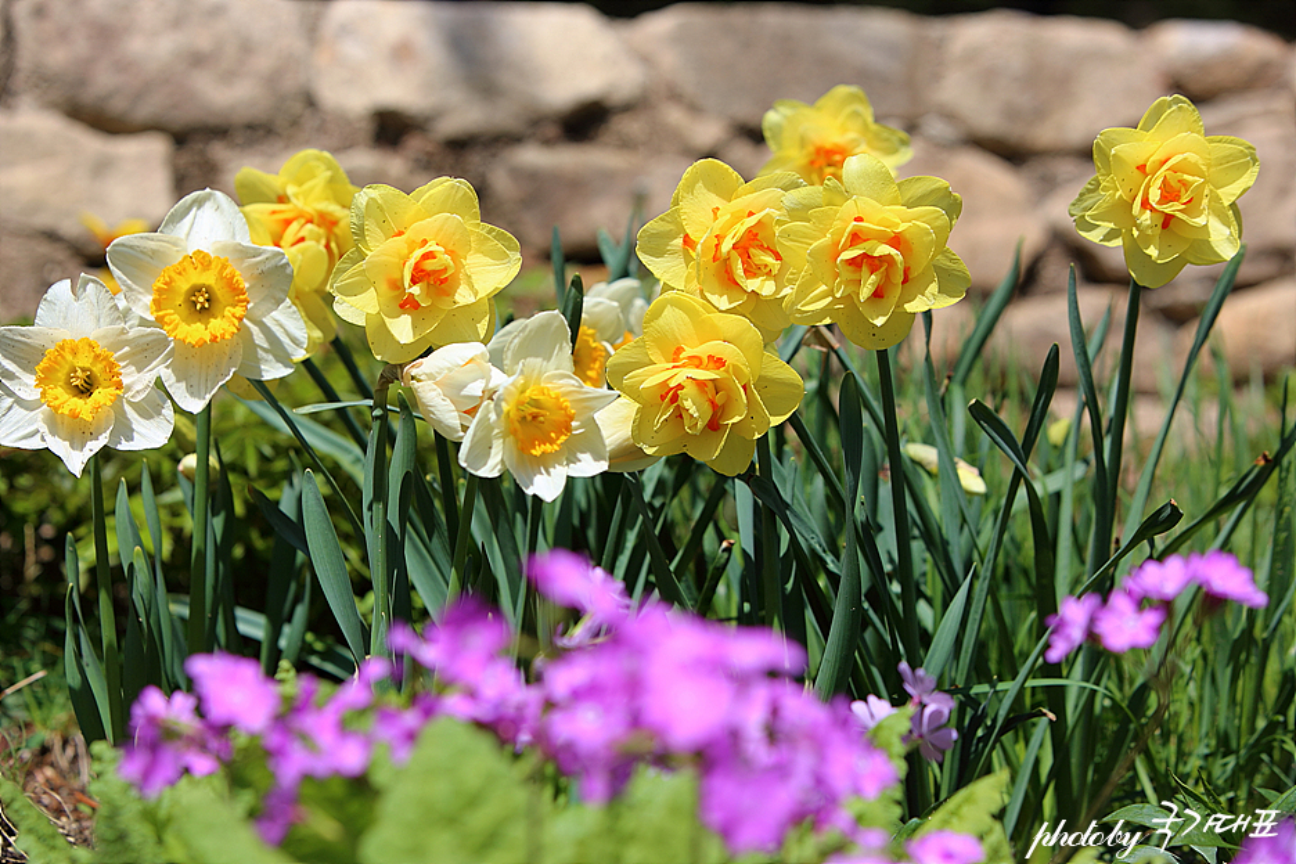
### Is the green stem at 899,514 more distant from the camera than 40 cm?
Yes.

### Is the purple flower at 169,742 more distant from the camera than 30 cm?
Yes.

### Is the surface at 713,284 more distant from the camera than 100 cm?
No.

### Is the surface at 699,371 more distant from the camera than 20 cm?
Yes.

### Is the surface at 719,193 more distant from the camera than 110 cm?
No.

